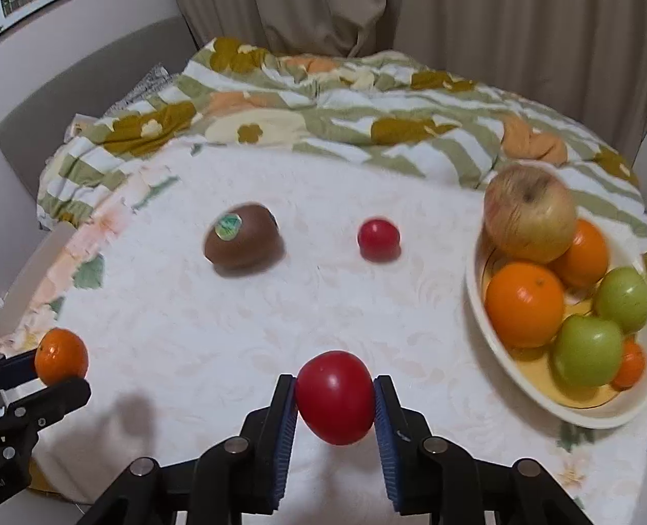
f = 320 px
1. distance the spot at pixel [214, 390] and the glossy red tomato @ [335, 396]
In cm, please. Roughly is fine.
13
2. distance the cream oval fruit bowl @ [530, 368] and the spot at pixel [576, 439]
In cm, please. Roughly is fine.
7
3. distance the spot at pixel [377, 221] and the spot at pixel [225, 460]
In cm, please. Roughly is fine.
20
